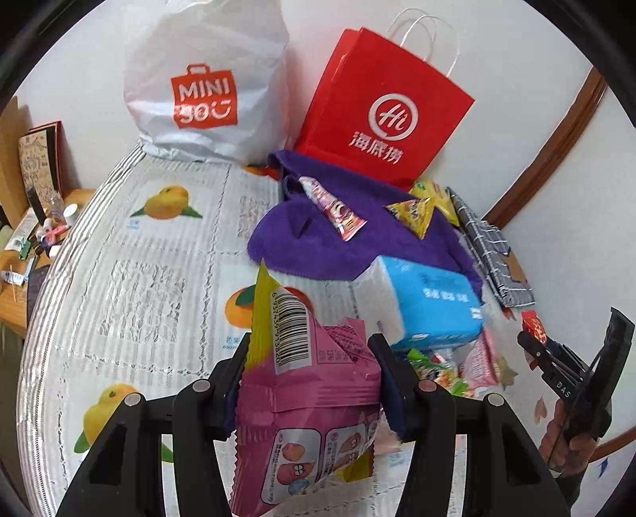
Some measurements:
What's the 3D distance point (130, 169) to point (171, 125)?
3.4 in.
Is point (130, 169) less than 6.2 in away from where the picture was taken? Return a boolean.
False
does the camera sit more than 1.7 in from point (283, 486)
Return a boolean.
True
Point (245, 465) or point (171, 125): which one is farther away from the camera?
Point (171, 125).
20 in — is point (271, 114) closer than that to the camera? Return a boolean.
True
